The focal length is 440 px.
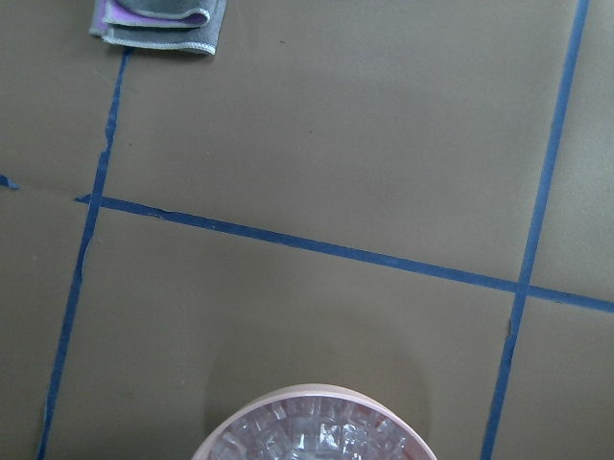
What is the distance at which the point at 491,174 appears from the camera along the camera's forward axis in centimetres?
40.7

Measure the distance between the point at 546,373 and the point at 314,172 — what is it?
0.922 ft

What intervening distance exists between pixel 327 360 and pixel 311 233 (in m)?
0.119

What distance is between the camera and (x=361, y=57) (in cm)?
41.0

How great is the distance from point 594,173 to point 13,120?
54.2cm

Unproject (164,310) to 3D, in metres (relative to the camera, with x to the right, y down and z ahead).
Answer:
(-0.134, 0.076, 0.413)

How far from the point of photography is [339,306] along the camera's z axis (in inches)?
16.13

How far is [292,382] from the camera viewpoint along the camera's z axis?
41.0 centimetres

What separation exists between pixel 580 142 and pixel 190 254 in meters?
0.374

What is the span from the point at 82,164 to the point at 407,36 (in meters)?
0.325

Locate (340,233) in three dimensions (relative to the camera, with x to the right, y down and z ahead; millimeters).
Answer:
(30, 4, 410)

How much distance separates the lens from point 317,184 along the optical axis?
16.18 inches

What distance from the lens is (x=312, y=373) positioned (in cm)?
41.0

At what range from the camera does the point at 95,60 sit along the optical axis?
1.364ft

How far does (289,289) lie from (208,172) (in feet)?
0.436

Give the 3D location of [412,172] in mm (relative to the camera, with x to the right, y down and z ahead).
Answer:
(96, -52, 409)

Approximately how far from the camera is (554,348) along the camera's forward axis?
0.405 m

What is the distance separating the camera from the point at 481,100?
1.336 ft
